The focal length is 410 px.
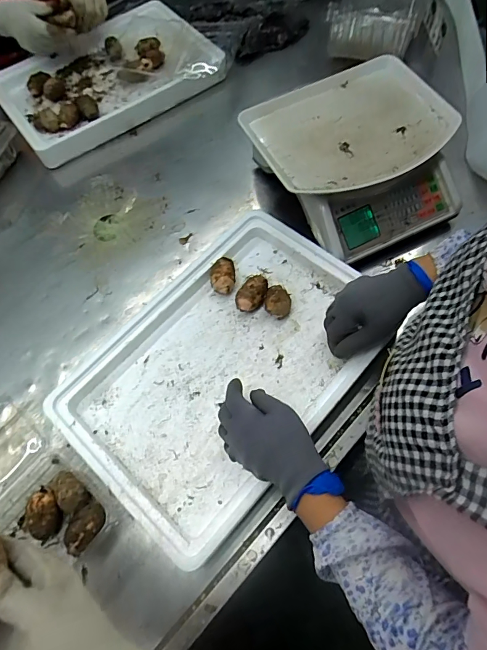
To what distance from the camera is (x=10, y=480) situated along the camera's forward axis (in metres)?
0.57

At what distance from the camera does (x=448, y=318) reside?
1.002ft

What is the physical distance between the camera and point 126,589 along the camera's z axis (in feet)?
1.64

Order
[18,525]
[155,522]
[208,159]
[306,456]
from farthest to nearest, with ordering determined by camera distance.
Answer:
[208,159]
[18,525]
[155,522]
[306,456]

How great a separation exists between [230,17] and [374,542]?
1041 mm

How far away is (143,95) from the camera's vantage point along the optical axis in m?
0.86

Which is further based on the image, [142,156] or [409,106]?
[142,156]

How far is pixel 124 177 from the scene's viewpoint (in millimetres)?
816

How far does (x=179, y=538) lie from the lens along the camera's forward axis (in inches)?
19.09

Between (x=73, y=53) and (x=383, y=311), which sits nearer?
(x=383, y=311)

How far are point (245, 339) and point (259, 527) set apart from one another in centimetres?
25.5

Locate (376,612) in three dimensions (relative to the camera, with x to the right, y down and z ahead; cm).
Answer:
(11.2, 24.1, 34.5)

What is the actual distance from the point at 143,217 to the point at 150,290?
158 mm

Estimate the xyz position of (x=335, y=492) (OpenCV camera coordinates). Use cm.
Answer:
(8.8, 16.1, 39.8)

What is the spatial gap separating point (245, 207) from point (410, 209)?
0.28 metres

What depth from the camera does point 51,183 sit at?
84.5 centimetres

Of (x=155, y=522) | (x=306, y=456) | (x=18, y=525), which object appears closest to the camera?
(x=306, y=456)

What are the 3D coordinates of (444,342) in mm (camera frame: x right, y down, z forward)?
(141, 12, 290)

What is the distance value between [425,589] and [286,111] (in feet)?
2.15

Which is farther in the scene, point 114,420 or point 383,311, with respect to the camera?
point 114,420

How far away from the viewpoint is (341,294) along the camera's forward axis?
1.802ft

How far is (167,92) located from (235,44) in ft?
0.56

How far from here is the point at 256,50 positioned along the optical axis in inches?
35.60
